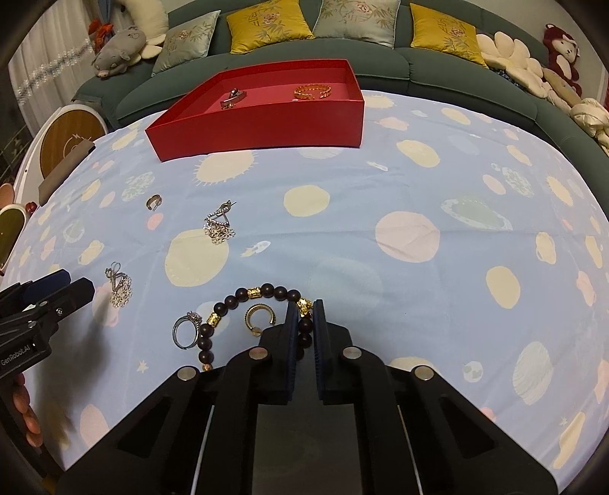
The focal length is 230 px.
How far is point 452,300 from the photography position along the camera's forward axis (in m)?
0.121

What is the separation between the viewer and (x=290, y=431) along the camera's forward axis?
0.296 ft

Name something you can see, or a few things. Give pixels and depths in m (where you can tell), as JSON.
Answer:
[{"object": "red tray", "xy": [267, 131], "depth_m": 0.207}, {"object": "gold ear cuff", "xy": [259, 314], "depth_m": 0.128}, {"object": "blue planet-print cloth", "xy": [419, 236], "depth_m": 0.149}, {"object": "gold bracelet", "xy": [313, 91]}, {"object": "dark bead bracelet", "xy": [244, 295]}, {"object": "silver ring", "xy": [187, 329]}]

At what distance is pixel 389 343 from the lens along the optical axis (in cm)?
11.2

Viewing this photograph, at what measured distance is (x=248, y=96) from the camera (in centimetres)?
33.8

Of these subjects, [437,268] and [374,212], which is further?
[374,212]

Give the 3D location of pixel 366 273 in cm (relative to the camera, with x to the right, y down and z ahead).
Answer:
(3.7, 1.6, 13.7)

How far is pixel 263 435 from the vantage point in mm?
89

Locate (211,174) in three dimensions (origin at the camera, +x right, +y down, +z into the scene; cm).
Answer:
(-9.1, -7.1, 20.9)

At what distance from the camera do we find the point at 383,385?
61 mm

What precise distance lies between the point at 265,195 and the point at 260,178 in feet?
0.076

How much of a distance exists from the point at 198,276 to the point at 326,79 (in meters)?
0.389

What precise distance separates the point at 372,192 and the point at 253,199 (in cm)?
9.4

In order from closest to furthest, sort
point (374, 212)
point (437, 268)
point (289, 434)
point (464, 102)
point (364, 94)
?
point (289, 434)
point (437, 268)
point (374, 212)
point (364, 94)
point (464, 102)

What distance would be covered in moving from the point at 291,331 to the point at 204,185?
0.542 feet

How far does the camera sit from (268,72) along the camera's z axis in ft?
1.094

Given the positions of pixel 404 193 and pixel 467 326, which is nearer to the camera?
pixel 467 326

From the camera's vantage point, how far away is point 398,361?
0.348ft
